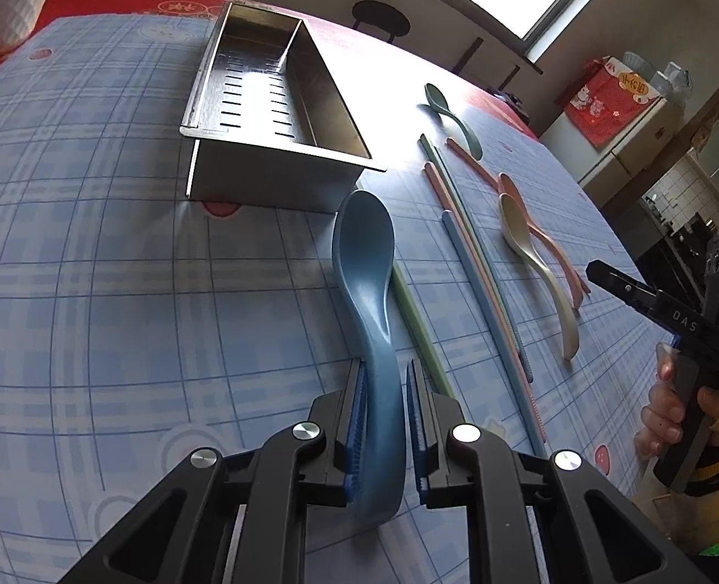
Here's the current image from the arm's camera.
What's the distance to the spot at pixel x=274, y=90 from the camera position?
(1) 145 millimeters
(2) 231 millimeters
2
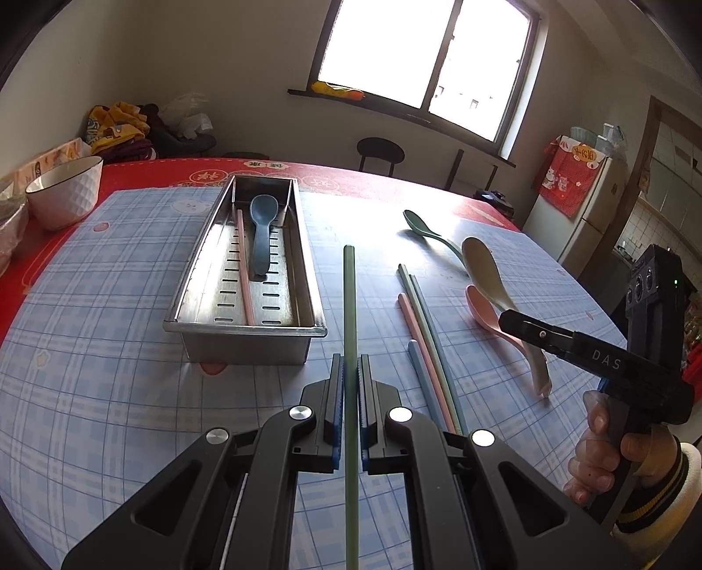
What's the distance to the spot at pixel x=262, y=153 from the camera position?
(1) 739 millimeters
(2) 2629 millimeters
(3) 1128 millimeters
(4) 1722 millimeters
3
